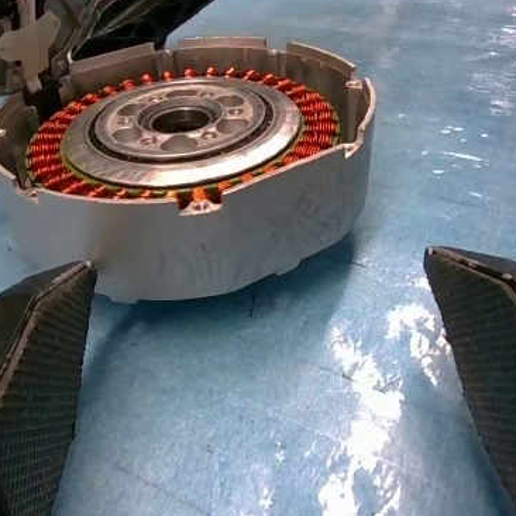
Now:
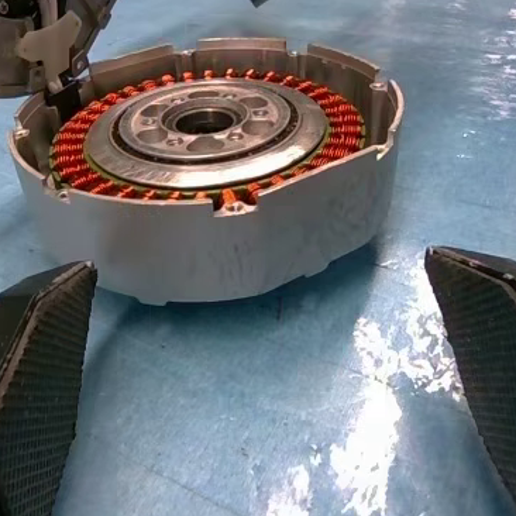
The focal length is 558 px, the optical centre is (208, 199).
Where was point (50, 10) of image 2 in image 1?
[28, 10]
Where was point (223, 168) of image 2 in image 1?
[195, 167]
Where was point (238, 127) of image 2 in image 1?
[213, 126]
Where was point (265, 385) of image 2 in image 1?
[234, 382]
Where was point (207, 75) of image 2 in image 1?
[188, 74]
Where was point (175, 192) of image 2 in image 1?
[146, 191]
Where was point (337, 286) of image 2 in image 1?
[311, 284]
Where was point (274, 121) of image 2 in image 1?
[248, 120]
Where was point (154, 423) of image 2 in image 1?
[122, 420]
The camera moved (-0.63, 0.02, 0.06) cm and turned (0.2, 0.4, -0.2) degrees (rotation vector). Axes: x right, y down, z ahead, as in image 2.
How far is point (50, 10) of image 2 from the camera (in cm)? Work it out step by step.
In image 1: (28, 10)
Lens distortion: small
With the camera's turn undone = (28, 10) rotated by (-0.2, -0.4, 0.2) degrees = (25, 11)
Disparity in x = 25 - 50 = -25 px
Pixels from centre = 25 - 208 = -183 px
Depth = (focal length × move right - pixels from centre × move ahead) / disparity = (558 × (-0.63) - (-183) × 0.06) / (-25) = (-351.54 - (-10.98)) / (-25) = -340.56 / (-25) = 13.6 cm
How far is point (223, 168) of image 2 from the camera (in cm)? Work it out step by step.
In image 1: (195, 167)
Lens distortion: small
With the camera's turn undone = (195, 167) rotated by (-0.2, -0.4, 0.2) degrees = (191, 169)
Disparity in x = 191 - 223 = -32 px
Pixels from centre = 191 - 208 = -17 px
Depth = (focal length × move right - pixels from centre × move ahead) / disparity = (558 × (-0.63) - (-17) × 0.06) / (-32) = (-351.54 - (-1.02)) / (-32) = -350.52 / (-32) = 11.0 cm
